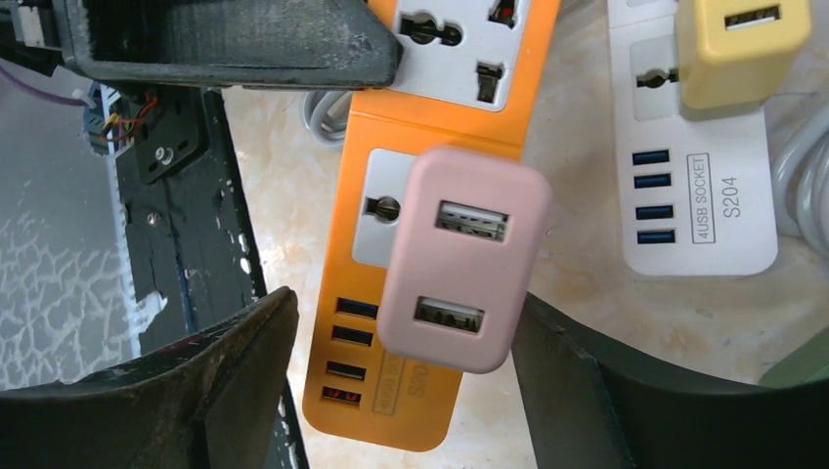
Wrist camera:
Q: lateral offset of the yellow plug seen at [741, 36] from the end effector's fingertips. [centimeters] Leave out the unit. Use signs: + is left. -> -9.5
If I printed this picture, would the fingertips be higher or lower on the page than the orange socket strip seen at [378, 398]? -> higher
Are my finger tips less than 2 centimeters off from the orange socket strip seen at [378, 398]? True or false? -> false
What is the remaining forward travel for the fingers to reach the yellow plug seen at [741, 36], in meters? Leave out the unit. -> 0.036
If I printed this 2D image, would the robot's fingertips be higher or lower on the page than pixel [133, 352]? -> higher
